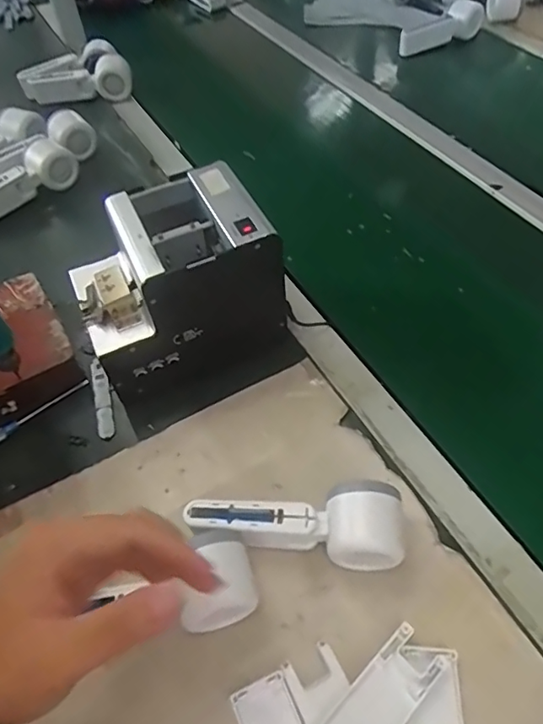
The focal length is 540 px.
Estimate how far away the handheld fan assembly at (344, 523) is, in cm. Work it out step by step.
Opposite edges: (184, 522), (401, 503)
Real span ≈ 17.1 cm
Span in pixels = √((401 − 184)² + (522 − 503)²) = 218 px
Distance = focal length × real span ÷ span in pixels = 540 × 17.1 ÷ 218 = 42.4 cm
